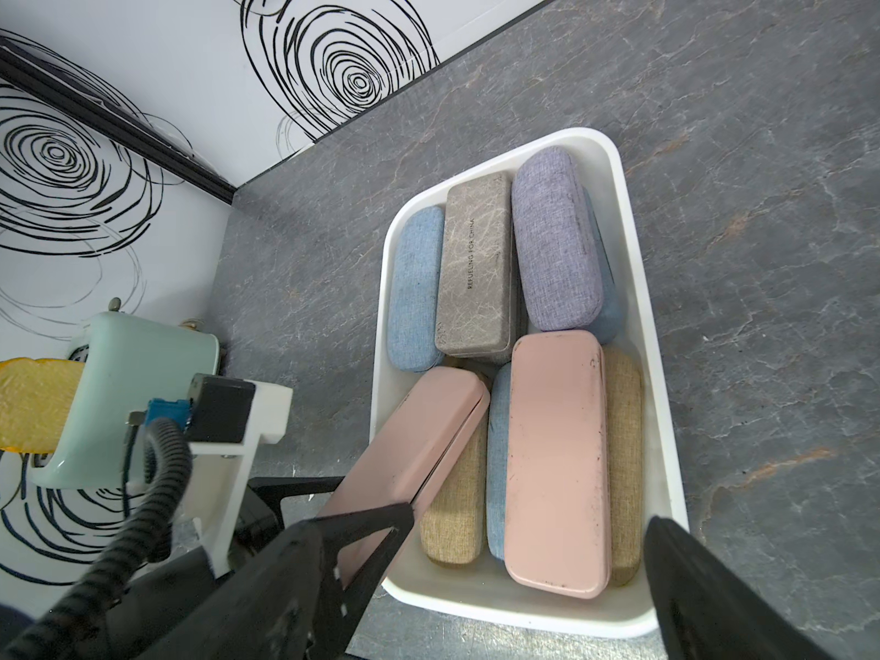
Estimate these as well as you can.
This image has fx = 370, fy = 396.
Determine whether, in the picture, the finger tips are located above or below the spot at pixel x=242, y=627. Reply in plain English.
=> The finger tips appear above the spot at pixel x=242, y=627 in the picture.
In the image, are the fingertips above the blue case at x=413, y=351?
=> No.
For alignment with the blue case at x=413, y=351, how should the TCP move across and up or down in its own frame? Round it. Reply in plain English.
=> To line the gripper up with the blue case at x=413, y=351 in its own frame, it should move 3 inches to the left and 3 inches down.
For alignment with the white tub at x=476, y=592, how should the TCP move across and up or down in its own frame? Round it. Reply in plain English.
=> Roughly 0 inches to the left and 8 inches down.
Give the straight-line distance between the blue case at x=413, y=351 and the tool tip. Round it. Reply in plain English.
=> The blue case at x=413, y=351 is 10 inches away.
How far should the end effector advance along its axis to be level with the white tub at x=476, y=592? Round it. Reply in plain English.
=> Around 4 inches forward.
